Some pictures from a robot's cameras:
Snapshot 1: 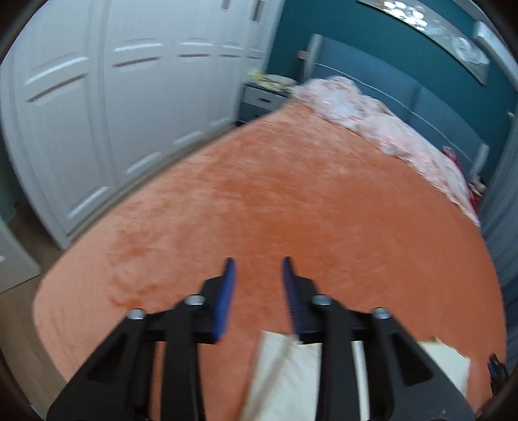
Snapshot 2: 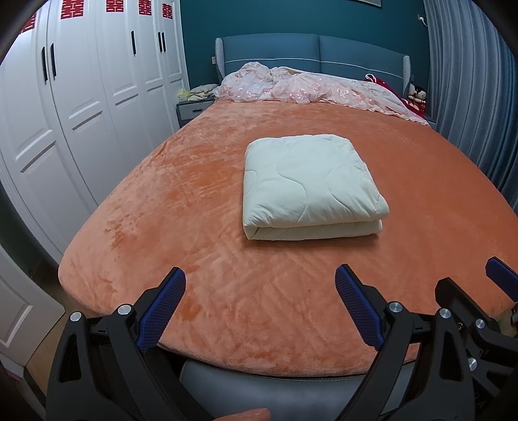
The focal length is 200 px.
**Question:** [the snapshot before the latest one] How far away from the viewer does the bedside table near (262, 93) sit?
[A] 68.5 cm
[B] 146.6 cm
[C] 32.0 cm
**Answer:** B

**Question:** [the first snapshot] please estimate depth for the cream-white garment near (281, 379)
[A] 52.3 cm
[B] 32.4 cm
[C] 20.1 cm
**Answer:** C

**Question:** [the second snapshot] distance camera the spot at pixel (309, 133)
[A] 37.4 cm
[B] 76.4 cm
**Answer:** B

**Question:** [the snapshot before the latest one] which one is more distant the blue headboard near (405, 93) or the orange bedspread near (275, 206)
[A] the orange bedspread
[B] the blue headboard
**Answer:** B

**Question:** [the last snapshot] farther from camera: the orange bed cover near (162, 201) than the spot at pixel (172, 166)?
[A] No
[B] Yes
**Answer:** A

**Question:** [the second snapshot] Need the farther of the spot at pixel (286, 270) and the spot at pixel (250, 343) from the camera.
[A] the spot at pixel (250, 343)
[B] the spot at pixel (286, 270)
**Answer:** B

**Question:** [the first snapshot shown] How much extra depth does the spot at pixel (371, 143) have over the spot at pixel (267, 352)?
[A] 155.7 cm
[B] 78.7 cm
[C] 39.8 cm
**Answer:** B

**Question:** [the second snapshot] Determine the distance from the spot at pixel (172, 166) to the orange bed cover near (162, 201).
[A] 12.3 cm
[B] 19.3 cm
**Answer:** B

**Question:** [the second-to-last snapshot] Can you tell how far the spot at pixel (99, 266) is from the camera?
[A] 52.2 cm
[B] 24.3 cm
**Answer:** B

